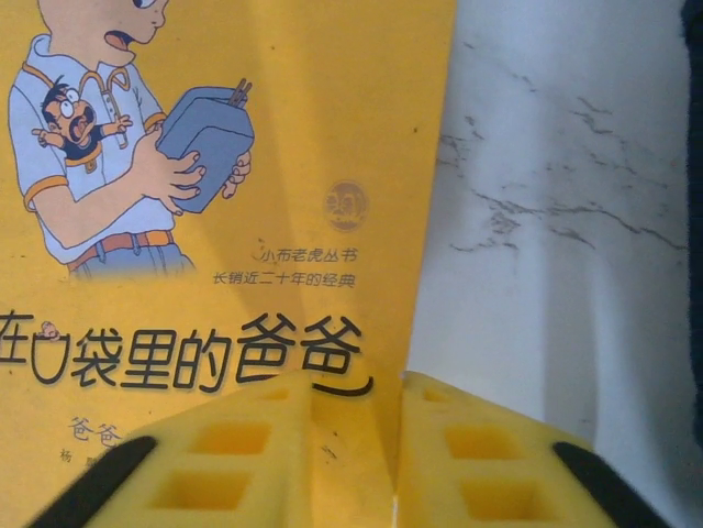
the spot at pixel 199,286 observed depth: 10.0 cm
camera-to-spot at pixel 221,262 distance: 9.8 cm
the spot at pixel 536,191 vs the spot at pixel 66,289 nearer: the spot at pixel 536,191
estimated depth of the spot at pixel 655,487: 8.6 cm
depth separation the spot at pixel 661,35 to the spot at pixel 160,144: 2.2 cm
Distance (the spot at pixel 221,262, the spot at pixel 661,35): 9.9 cm
